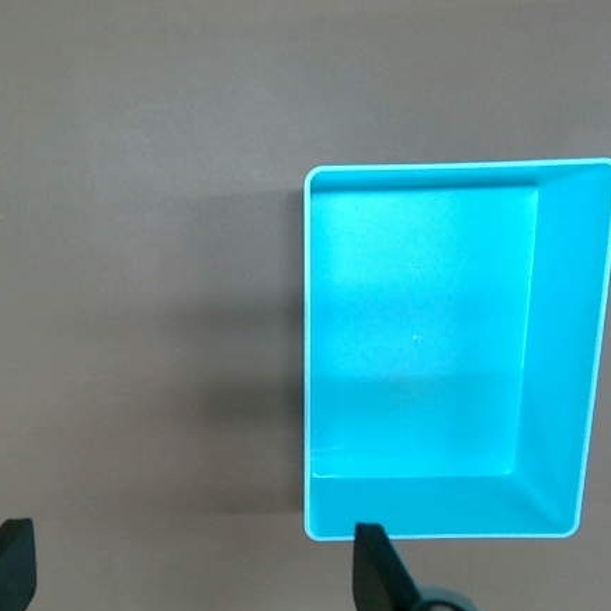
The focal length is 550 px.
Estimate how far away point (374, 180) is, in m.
0.460
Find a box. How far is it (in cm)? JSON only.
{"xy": [568, 350], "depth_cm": 46.8}
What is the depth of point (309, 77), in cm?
49.3
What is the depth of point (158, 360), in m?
0.555
